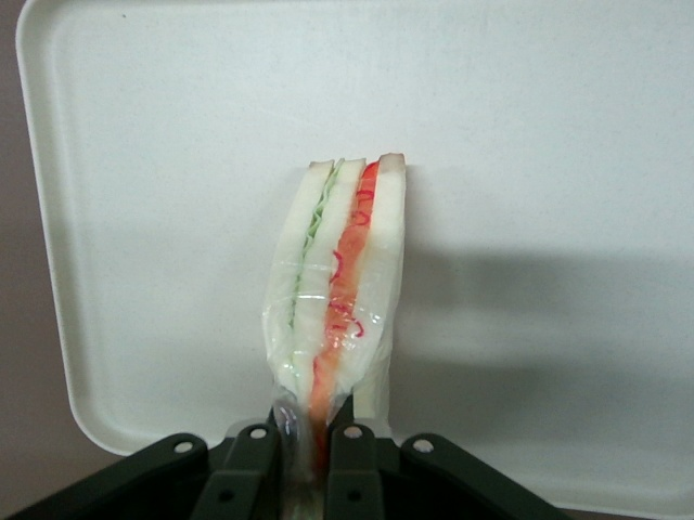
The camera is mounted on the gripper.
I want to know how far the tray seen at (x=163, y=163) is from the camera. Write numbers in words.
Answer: two hundred twenty-seven millimetres
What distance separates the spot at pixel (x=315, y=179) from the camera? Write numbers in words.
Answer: one hundred seventy-six millimetres
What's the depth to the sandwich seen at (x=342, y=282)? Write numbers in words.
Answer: one hundred forty millimetres
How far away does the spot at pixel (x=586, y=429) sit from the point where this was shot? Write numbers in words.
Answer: two hundred twenty-seven millimetres
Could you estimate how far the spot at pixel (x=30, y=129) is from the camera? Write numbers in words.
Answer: two hundred thirty millimetres
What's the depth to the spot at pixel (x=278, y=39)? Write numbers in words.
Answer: two hundred five millimetres
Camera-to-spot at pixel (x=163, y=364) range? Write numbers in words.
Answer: two hundred fifty-seven millimetres
